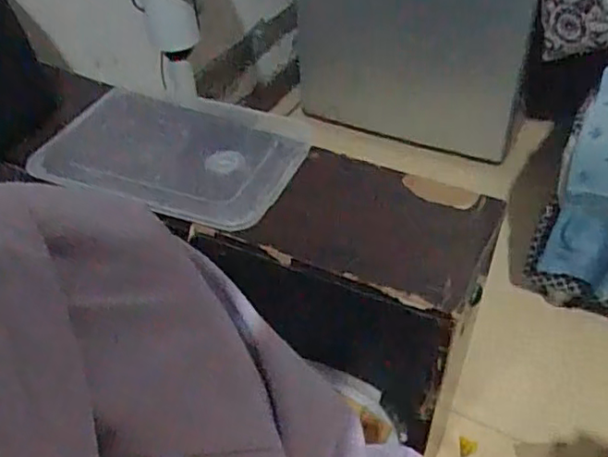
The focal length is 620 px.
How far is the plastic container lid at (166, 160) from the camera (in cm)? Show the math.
Edge pixels: (26, 169), (308, 147)
Real size ≈ 35.2 cm
Size in the image = √((308 − 26)² + (169 − 147)²) = 283 px
Distance from the camera = focal length × real size / size in the image = 620 × 35.2 / 283 = 77.1 cm
